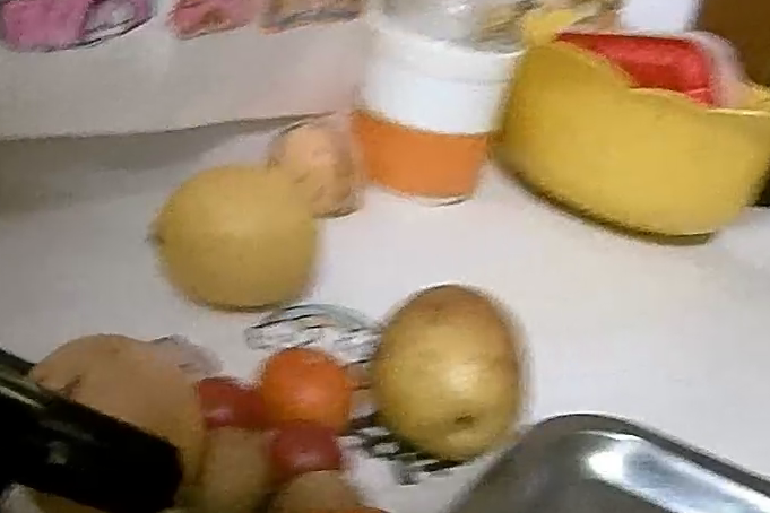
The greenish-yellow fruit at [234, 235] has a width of six centimetres.
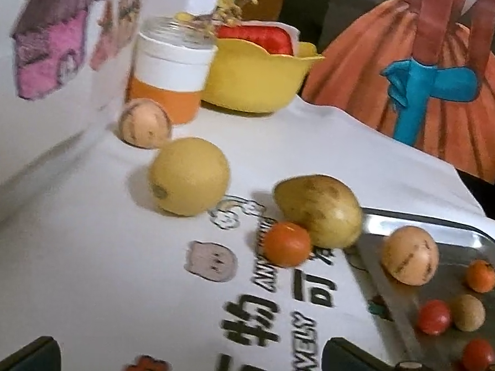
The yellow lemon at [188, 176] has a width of six centimetres.
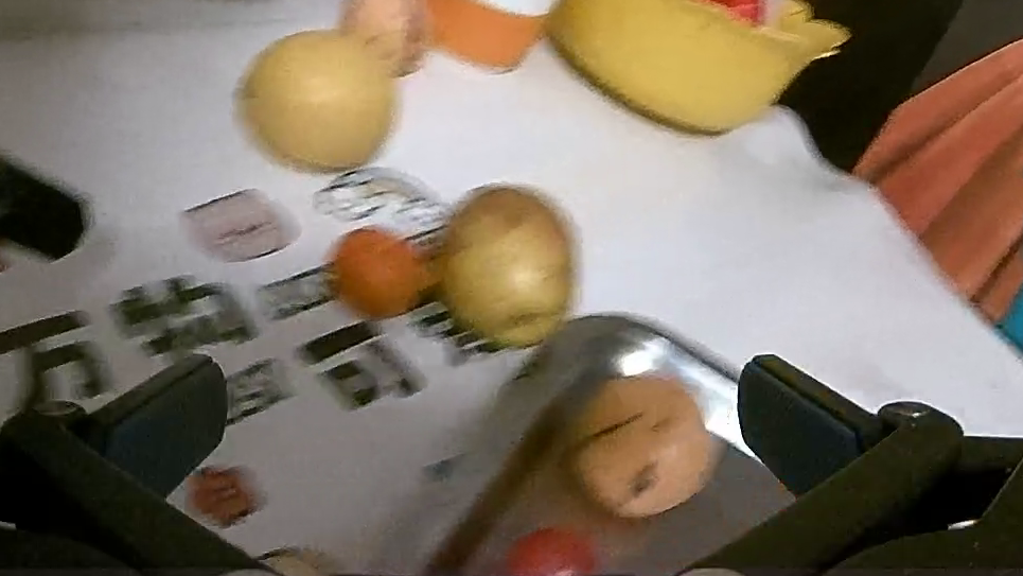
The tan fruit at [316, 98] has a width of six centimetres.
